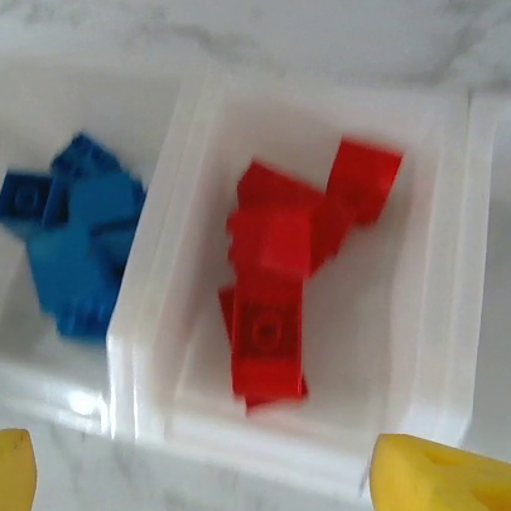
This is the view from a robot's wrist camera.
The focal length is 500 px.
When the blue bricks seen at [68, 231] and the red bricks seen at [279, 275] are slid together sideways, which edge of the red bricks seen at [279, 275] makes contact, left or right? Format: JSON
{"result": "left"}

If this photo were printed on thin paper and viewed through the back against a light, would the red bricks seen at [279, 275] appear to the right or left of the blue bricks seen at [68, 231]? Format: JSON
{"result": "left"}

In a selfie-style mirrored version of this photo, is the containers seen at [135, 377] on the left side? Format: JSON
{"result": "no"}

